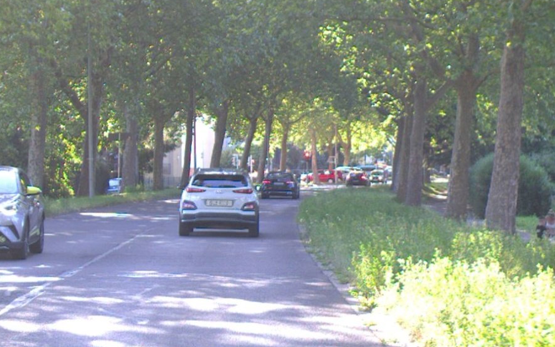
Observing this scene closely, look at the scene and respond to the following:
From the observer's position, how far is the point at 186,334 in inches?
758

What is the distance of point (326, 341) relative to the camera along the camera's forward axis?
19335 millimetres

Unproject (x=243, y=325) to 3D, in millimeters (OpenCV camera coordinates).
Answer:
(-331, 1467, 20738)

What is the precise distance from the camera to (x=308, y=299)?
82.2 ft

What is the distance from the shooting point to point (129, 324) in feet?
67.0

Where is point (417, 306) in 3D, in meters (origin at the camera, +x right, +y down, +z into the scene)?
(1.42, 1.34, 21.70)

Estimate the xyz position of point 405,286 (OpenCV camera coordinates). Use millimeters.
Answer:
(1355, 1184, 22625)

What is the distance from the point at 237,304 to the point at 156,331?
392 cm

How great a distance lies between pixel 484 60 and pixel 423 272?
29952 mm

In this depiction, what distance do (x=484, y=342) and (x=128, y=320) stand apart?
637cm

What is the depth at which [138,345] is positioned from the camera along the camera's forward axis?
18159mm

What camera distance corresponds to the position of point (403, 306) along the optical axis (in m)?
22.0

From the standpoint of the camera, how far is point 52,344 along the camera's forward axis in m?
18.0

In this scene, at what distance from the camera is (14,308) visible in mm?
22170

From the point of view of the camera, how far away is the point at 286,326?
20.9 meters
